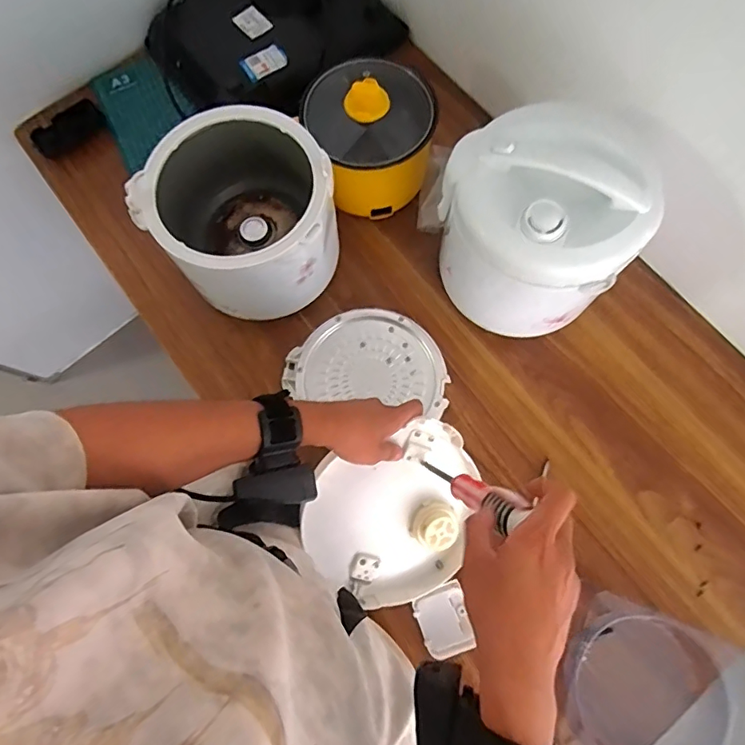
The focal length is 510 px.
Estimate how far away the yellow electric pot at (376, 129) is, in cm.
67.1
